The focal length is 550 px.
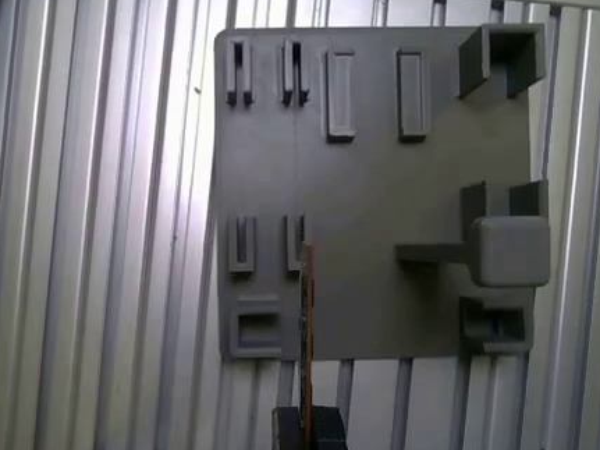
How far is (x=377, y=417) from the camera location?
361 mm

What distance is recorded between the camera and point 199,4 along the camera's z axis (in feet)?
1.21

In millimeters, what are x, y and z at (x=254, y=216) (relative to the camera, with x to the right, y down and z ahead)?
(-30, -5, 353)

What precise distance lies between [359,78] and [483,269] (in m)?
0.18

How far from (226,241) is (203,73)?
0.368 ft

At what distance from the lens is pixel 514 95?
0.37 meters

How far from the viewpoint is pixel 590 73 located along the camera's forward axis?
388mm

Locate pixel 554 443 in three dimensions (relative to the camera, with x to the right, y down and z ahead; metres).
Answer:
(0.170, 0.147, 0.371)

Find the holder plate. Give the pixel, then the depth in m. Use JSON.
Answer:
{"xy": [370, 197], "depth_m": 0.362}

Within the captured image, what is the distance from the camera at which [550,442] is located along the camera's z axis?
1.216ft

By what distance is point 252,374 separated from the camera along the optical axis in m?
0.35

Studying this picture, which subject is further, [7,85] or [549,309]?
[549,309]

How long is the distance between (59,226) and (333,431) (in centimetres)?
27.4

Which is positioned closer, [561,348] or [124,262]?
[124,262]

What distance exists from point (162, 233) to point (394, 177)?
155 mm

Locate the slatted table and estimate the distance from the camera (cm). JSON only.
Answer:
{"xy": [92, 335], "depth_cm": 34.7}

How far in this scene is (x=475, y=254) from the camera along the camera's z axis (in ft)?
0.76

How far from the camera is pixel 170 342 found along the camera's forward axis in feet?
1.16

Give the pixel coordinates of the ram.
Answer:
(308, 322)
